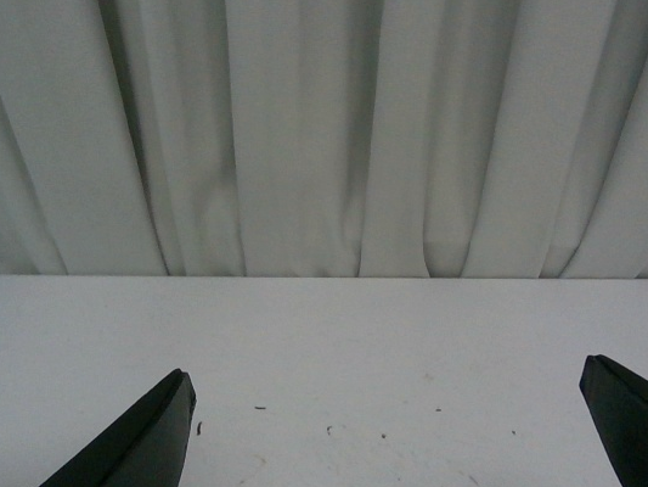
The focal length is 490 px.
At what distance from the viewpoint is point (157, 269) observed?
624mm

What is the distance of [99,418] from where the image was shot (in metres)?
0.421

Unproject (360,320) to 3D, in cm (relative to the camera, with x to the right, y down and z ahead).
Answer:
(4.1, 8.7, 54.0)

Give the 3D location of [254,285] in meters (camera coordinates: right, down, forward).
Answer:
(-0.086, 0.053, 0.604)

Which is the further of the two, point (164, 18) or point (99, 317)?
point (99, 317)

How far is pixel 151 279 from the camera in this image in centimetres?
61.8

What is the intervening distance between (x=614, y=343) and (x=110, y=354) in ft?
1.729

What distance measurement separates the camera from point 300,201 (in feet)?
1.818

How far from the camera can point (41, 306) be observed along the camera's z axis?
0.569 meters

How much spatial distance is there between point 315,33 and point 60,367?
0.411 meters

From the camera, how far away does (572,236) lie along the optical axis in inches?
22.48

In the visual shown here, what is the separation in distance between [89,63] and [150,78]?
2.20 inches

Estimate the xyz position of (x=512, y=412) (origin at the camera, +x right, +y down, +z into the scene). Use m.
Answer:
(0.167, 0.149, 0.420)

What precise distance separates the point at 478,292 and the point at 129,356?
40.3 cm

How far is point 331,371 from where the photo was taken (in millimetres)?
470

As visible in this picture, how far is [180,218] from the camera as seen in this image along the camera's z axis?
57.5 cm

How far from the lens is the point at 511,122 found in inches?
18.89

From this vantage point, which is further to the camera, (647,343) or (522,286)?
(522,286)

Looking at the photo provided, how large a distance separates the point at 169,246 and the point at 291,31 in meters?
0.303

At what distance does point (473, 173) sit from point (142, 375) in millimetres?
406

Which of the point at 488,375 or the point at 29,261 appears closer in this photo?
the point at 488,375

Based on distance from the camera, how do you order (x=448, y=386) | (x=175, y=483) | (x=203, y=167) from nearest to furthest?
(x=175, y=483) < (x=448, y=386) < (x=203, y=167)

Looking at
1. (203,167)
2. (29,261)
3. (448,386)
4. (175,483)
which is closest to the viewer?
(175,483)
